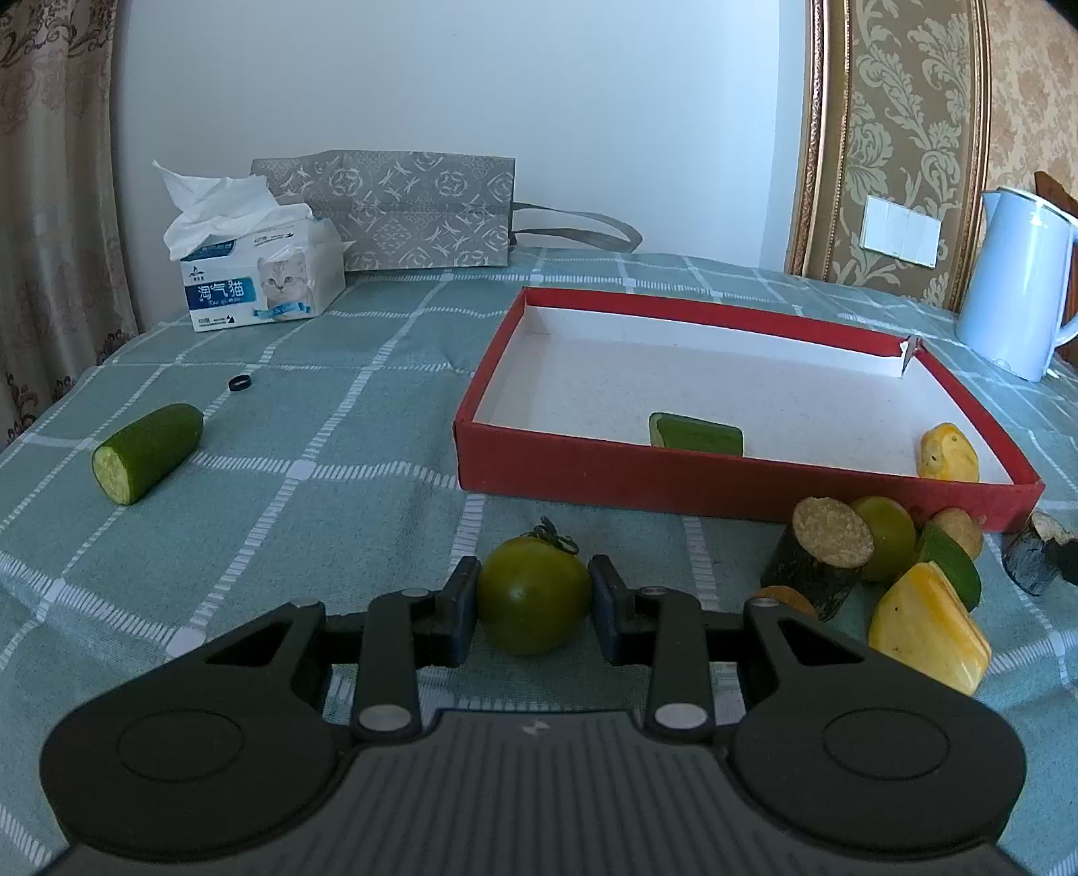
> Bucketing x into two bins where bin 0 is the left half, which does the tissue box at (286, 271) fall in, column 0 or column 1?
column 0
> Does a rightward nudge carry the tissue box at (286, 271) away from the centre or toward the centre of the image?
toward the centre
